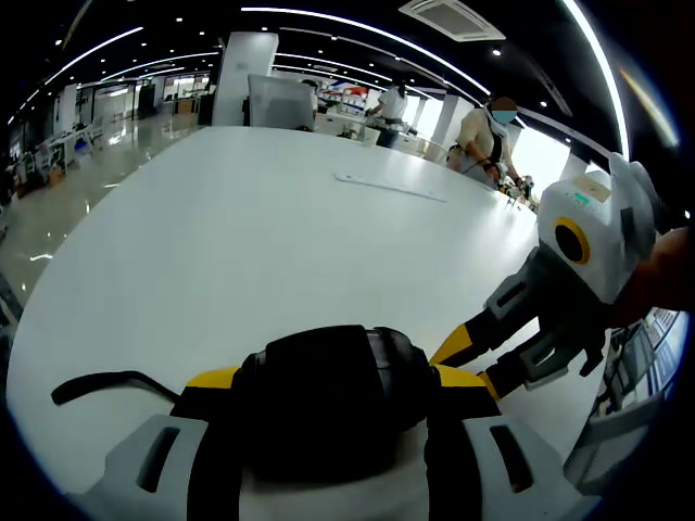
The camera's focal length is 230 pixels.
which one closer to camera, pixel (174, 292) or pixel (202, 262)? Of pixel (174, 292) and pixel (202, 262), the shallower in depth is pixel (174, 292).
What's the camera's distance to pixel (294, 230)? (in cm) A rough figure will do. As far as I can tell, pixel (294, 230) is 27 cm from the camera.
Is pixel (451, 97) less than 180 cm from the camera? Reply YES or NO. NO
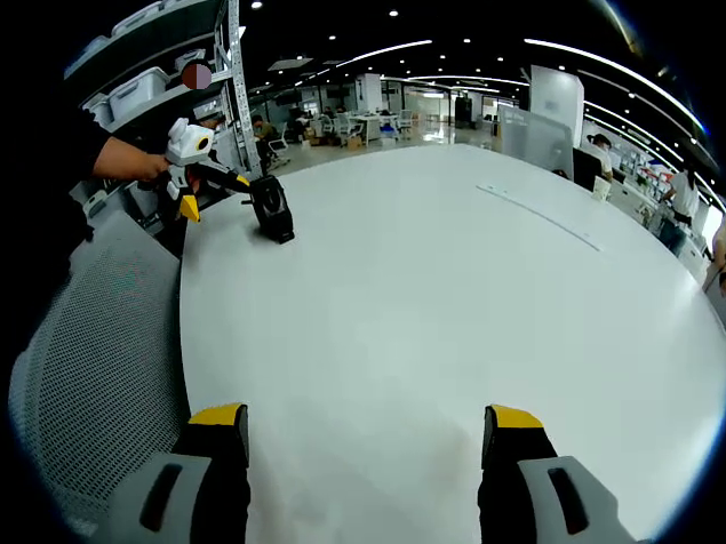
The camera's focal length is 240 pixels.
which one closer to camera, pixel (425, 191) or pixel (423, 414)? Of pixel (425, 191) and pixel (423, 414), the shallower in depth is pixel (423, 414).
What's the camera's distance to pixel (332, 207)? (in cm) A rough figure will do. As far as I can tell, pixel (332, 207) is 38 cm from the camera.
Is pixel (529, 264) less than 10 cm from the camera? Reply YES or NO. NO
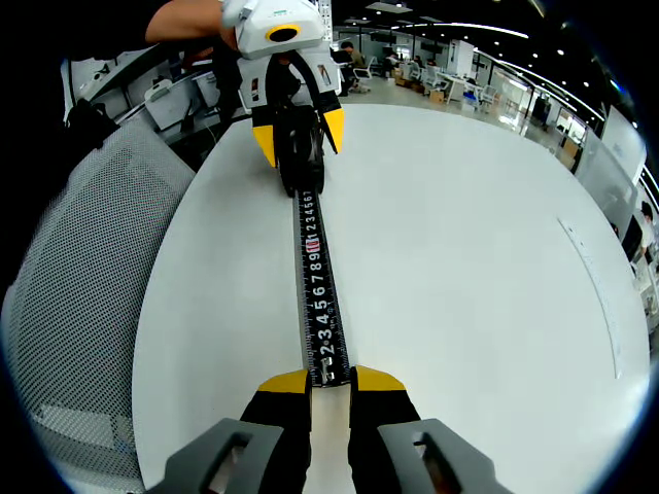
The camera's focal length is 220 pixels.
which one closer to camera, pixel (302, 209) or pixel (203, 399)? Of pixel (302, 209) and pixel (203, 399), the shallower in depth is pixel (203, 399).
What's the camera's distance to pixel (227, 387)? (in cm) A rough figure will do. As far as I can tell, pixel (227, 387) is 12 cm from the camera.
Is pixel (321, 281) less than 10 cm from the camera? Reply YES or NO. NO
